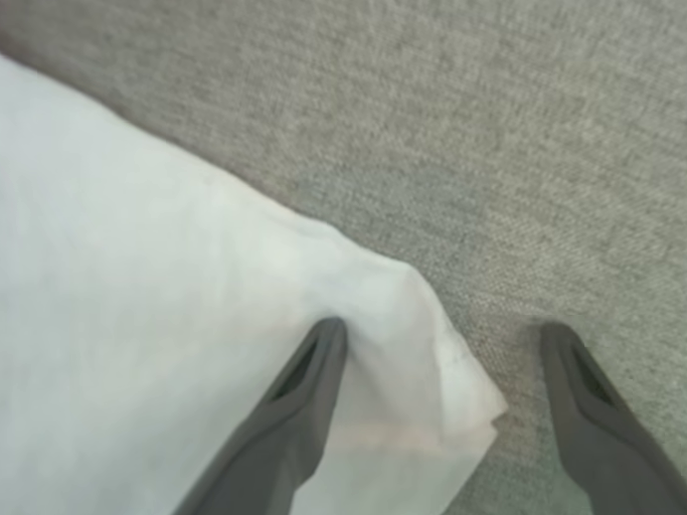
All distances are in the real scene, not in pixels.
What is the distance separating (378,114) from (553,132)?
3.0 centimetres

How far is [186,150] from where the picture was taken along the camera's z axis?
0.10 m

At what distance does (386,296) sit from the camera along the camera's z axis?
91mm

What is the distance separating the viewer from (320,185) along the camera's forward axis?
9.1cm

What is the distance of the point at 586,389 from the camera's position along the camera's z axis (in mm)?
74

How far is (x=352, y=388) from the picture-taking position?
3.84 inches

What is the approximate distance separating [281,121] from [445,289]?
0.135 ft

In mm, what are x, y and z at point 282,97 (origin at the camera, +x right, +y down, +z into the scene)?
(-10, -27, 89)

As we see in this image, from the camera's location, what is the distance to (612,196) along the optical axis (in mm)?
80

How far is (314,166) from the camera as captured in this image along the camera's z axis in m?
0.09

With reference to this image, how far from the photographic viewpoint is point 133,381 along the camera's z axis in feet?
0.35

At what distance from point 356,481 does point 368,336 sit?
3.2 centimetres

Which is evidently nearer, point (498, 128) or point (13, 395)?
point (498, 128)

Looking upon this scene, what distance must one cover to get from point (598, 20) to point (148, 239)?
3.49 inches

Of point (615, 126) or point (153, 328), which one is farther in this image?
point (153, 328)

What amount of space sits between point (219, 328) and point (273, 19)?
57 mm

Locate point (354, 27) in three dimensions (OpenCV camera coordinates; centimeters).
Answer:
(0.2, -3.8, 8.5)

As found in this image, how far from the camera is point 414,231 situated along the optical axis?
3.44 inches

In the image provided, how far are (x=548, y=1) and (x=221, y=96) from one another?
5.7cm

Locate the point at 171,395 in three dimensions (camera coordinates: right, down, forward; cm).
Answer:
(-3.5, 2.9, 10.7)

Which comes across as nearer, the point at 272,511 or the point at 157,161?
the point at 272,511
